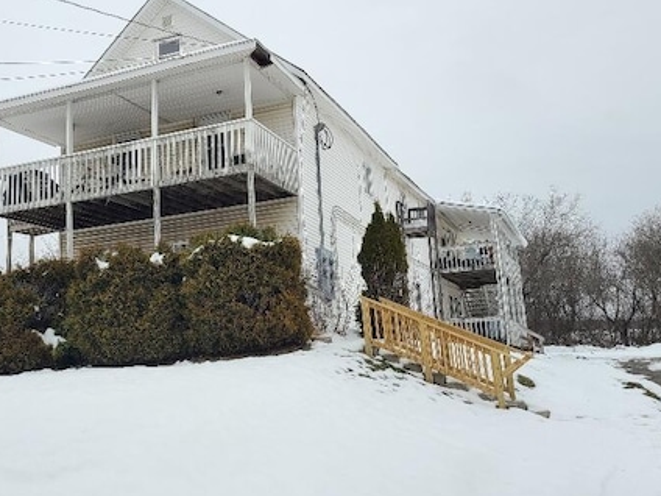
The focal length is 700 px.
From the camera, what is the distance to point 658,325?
4130 cm

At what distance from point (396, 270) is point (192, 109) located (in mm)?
6285

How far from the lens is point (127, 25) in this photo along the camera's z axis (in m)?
17.8

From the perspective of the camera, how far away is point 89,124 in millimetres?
17455

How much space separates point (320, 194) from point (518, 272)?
17204mm

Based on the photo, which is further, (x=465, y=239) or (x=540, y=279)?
(x=540, y=279)

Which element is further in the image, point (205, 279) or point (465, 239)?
point (465, 239)

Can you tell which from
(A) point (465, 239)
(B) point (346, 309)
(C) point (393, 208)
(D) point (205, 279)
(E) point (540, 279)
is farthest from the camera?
(E) point (540, 279)

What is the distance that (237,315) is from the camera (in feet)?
34.5

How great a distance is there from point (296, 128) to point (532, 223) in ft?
99.1

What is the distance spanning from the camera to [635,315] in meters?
45.2

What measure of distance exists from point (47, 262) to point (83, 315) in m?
1.38

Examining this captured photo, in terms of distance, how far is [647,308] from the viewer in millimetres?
42972

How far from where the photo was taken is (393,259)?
15.6 meters

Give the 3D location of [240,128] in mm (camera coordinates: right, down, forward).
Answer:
(-1787, -2379, 13846)

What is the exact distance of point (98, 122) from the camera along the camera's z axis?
17355mm

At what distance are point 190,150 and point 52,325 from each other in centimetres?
522

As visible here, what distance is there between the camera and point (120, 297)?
10.9 metres

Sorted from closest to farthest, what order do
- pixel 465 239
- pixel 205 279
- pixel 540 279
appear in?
pixel 205 279
pixel 465 239
pixel 540 279

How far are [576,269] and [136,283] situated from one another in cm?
3623

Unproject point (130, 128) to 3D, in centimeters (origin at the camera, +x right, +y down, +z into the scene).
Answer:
(-521, -310, 1781)

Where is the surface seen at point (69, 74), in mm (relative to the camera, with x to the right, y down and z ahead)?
(-6608, -4403, 17159)

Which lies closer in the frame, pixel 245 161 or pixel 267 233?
pixel 267 233
